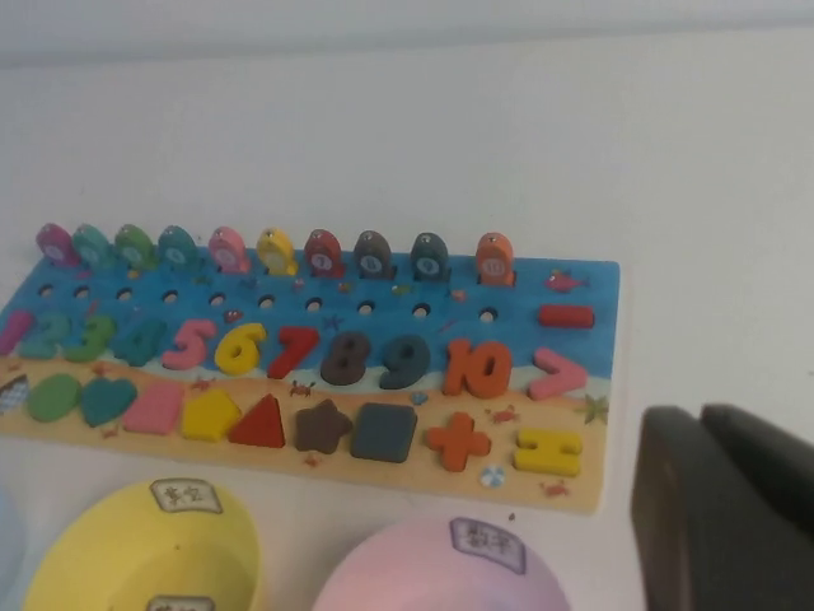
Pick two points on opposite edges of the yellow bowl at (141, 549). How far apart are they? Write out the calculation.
Real size ≈ 10.3 cm
Edges: (55, 544), (258, 544)
Apparent size = 258 − 55 = 203 px
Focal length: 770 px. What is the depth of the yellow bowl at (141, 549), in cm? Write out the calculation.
Distance = focal length × real size / apparent size = 770 × 10.3 / 203 = 39.1 cm
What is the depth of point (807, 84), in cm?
57.4
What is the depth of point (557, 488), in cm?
40.4
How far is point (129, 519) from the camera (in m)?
0.41
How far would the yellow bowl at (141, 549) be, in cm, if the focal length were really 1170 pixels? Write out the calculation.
Distance = focal length × real size / apparent size = 1170 × 10.3 / 203 = 59.4 cm
